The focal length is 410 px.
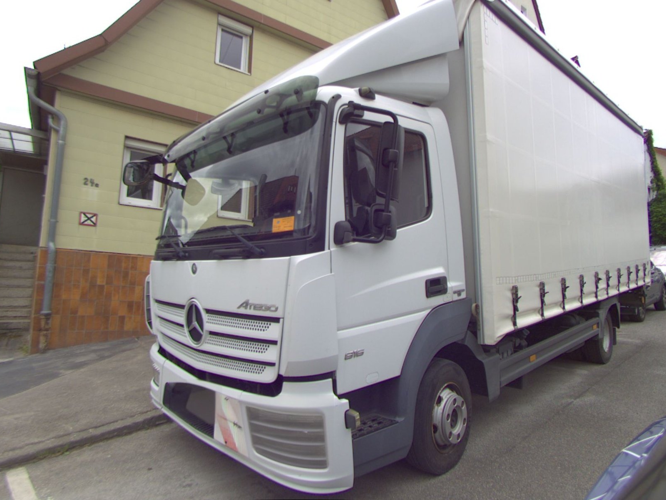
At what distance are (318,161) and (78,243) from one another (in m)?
5.85

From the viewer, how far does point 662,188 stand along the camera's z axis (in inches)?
1053

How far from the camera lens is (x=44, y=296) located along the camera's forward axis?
6.12 meters

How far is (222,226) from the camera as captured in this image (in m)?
3.08

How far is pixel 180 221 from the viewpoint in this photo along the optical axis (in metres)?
3.71

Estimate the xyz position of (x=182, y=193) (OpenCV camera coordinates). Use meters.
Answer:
(-1.35, -0.49, 3.64)

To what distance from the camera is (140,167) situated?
3236 millimetres

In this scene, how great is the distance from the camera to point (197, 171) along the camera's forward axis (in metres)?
3.83

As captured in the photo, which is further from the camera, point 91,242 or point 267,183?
point 91,242

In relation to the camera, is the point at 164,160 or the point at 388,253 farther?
the point at 164,160

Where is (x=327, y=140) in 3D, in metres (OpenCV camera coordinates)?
(-0.03, -0.59, 2.31)

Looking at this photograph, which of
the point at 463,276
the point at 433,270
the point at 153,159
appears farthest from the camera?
the point at 153,159

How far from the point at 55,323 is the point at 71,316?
0.25m

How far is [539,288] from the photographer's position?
12.3ft

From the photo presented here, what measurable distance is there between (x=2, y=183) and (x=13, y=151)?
6.27ft

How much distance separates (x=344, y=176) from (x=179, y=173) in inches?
85.4

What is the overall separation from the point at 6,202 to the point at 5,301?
4.23 meters

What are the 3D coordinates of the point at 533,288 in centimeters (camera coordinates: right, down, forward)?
(170, 32, 366)

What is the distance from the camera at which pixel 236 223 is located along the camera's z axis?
250 centimetres

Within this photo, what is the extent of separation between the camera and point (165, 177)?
11.9ft

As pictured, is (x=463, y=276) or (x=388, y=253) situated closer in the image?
(x=388, y=253)

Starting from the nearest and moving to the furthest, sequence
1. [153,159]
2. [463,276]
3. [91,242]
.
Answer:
[463,276], [153,159], [91,242]

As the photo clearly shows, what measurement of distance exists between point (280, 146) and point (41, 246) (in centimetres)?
459
